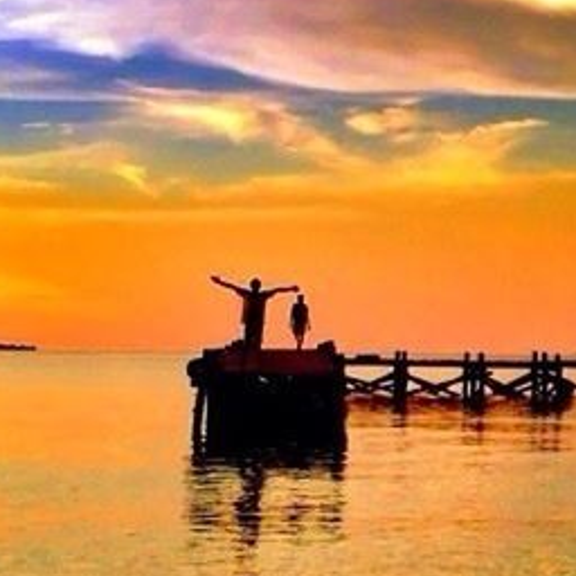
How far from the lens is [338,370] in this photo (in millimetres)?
68079

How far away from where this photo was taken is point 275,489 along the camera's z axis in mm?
53414

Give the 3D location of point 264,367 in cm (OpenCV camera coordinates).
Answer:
(-95, 316, 6728)

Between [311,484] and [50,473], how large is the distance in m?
11.9

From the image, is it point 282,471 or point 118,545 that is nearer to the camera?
point 118,545

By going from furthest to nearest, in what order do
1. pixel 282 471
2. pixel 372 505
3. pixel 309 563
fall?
1. pixel 282 471
2. pixel 372 505
3. pixel 309 563

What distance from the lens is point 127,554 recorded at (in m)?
37.6

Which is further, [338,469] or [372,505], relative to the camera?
[338,469]

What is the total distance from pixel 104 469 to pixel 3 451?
12.7 m

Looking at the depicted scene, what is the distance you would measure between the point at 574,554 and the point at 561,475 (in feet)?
75.2

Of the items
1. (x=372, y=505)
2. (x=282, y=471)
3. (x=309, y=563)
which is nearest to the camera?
(x=309, y=563)

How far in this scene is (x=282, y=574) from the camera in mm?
34054

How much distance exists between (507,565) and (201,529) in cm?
936

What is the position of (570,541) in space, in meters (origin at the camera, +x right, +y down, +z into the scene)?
(6.65, 5.95, 40.83)

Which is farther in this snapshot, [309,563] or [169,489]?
[169,489]

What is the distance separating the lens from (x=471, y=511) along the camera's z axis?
47.5 meters

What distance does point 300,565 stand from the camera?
35427 mm

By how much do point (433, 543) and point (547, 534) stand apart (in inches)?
147

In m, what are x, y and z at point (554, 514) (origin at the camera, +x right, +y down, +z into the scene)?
(7.27, 6.16, 47.22)

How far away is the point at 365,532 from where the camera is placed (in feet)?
138

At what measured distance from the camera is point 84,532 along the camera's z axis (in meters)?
42.2

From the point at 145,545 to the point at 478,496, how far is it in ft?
51.2

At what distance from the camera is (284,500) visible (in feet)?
162
